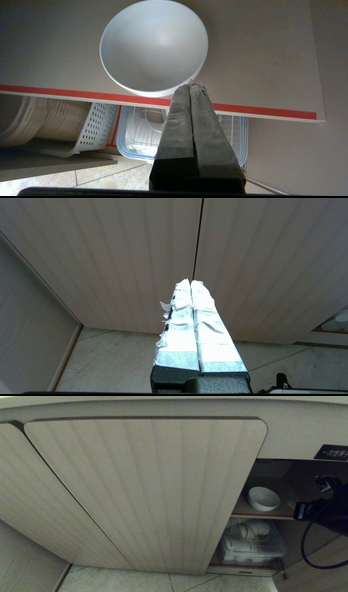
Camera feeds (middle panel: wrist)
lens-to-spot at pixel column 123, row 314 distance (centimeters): 64.8
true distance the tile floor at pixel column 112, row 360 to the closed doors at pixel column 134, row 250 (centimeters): 52.0
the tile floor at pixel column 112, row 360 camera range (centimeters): 74.1
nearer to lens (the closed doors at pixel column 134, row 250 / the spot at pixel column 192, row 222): spot at pixel column 192, row 222
